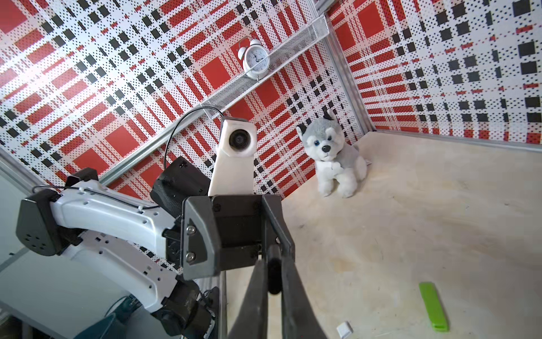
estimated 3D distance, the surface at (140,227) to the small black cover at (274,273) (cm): 28.2
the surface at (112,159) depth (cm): 62.2
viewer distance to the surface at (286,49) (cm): 64.7
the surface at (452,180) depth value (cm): 40.7
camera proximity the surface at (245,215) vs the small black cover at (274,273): small black cover at (274,273)
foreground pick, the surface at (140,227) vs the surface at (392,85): surface at (140,227)
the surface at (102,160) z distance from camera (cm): 61.6
